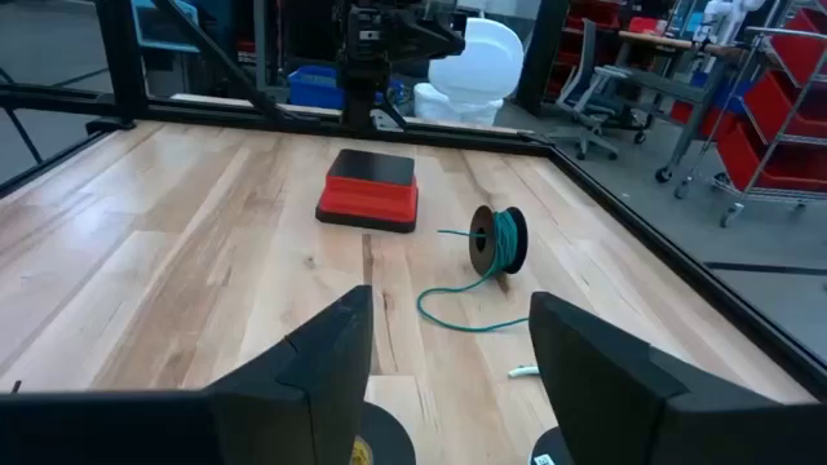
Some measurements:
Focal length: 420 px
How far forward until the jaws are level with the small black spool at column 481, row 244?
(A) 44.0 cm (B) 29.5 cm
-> B
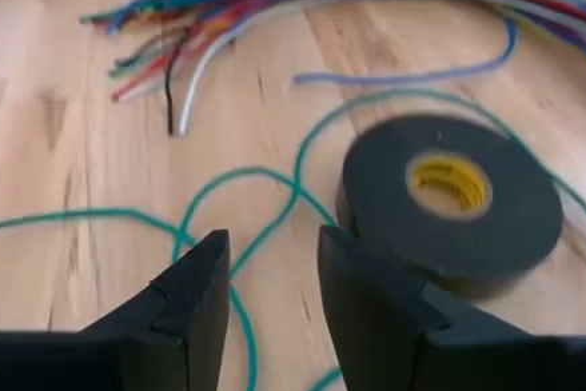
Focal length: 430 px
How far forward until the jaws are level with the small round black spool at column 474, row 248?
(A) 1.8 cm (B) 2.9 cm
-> B
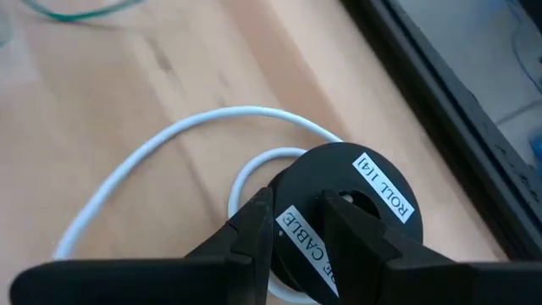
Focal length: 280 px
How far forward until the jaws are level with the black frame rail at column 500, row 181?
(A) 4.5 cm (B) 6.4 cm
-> A
